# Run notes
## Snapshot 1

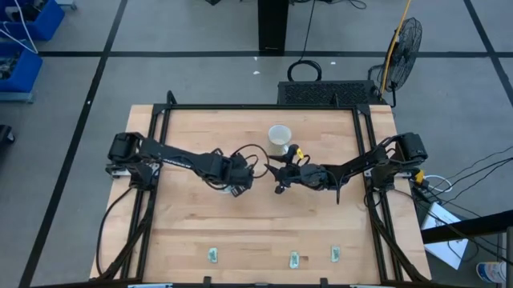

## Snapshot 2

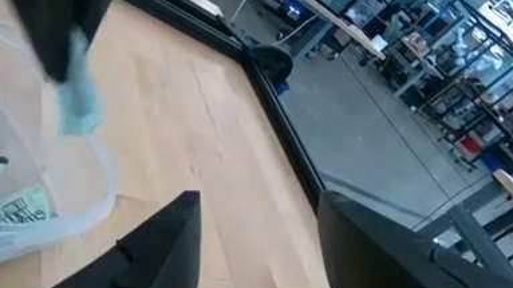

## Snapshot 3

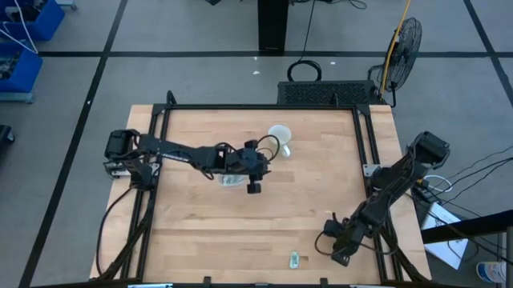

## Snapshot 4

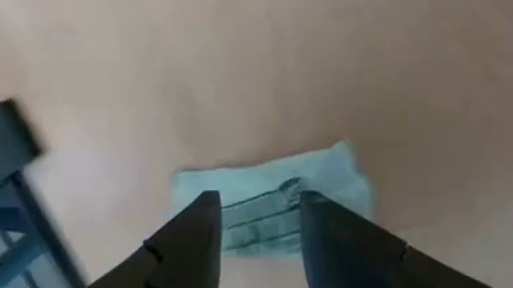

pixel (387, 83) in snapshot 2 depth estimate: 533.3 cm
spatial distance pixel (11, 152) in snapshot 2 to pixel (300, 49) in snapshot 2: 308.1 cm
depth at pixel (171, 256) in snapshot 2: 7.0 cm
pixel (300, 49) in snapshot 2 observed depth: 321.1 cm
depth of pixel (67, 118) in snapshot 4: 14.4 cm
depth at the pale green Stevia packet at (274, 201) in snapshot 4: 11.7 cm
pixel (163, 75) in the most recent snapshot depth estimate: 12.1 cm
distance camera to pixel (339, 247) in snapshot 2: 9.3 cm
